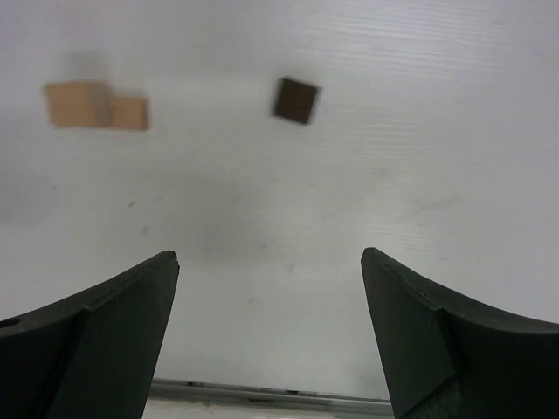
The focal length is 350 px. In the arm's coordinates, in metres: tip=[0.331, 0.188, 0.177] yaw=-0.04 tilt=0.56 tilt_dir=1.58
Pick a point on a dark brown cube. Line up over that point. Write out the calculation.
Dark brown cube: pixel (295, 96)
Going straight down, the gripper lands at: (281, 179)
Error right in the image ≈ 0.011 m
Error up in the image ≈ 0.067 m
Image right, in the arm's axes = (cos(yaw), sin(yaw)) = (cos(-0.04), sin(-0.04)) = (0.999, -0.040)
Image up, in the arm's axes = (-sin(yaw), cos(yaw)) = (0.040, 0.999)
Move = error right × image right + error up × image up = 0.011 × (0.999, -0.040) + 0.067 × (0.040, 0.999) = (0.014, 0.066) m
Goal = tip + move = (0.331, 0.188) + (0.014, 0.066) = (0.345, 0.254) m
Distance to move = √(0.014² + 0.066²) = 0.067 m
Lined up before moving (within 0.02 m)? 0.067 ≥ 0.02, so no
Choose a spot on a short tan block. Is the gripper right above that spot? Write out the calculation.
Short tan block: pixel (79, 104)
Going straight down, the gripper lands at: (281, 179)
Error right in the image ≈ -0.156 m
Error up in the image ≈ 0.065 m
Image right, in the arm's axes = (cos(yaw), sin(yaw)) = (cos(-0.04), sin(-0.04)) = (0.999, -0.040)
Image up, in the arm's axes = (-sin(yaw), cos(yaw)) = (0.040, 0.999)
Move = error right × image right + error up × image up = -0.156 × (0.999, -0.040) + 0.065 × (0.040, 0.999) = (-0.153, 0.071) m
Goal = tip + move = (0.331, 0.188) + (-0.153, 0.071) = (0.178, 0.259) m
Distance to move = √((-0.153)² + 0.071²) = 0.169 m
Lined up (within 0.02 m)? 0.169 ≥ 0.02, so no
